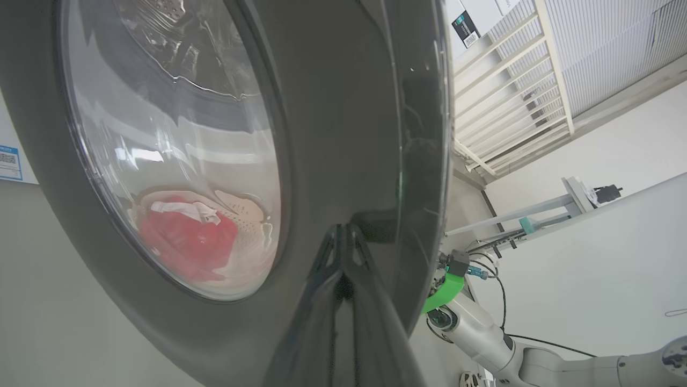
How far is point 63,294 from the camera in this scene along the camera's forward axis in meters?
0.469

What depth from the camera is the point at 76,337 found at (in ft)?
1.482

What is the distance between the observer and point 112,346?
18.87 inches

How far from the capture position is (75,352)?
0.441 metres

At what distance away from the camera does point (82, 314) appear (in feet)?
1.554

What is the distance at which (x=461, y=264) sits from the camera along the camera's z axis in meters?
0.437

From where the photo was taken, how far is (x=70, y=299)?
472mm

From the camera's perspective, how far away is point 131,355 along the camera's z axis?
49.1 cm

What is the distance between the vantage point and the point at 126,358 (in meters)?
0.483
